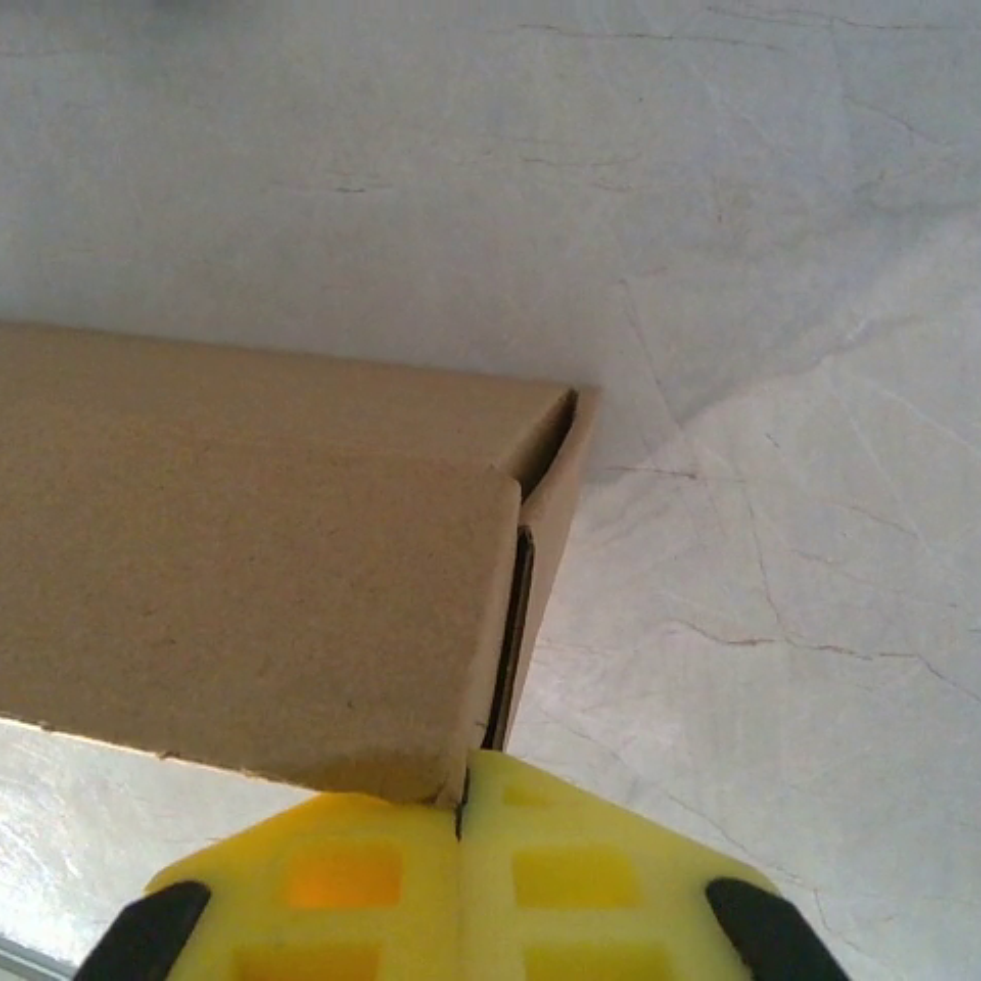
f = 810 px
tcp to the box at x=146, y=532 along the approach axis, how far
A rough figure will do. 0.03 m
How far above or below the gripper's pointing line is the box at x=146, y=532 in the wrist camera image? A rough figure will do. up by 0.02 m
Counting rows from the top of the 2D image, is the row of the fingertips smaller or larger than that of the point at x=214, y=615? larger
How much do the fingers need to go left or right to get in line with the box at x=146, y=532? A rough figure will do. left by 0.04 m
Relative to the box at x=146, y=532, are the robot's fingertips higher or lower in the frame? lower
